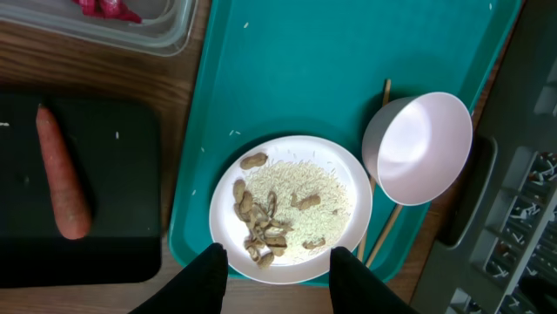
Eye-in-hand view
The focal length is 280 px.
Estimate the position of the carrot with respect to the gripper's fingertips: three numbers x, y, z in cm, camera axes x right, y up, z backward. (-19.4, -1.9, -16.9)
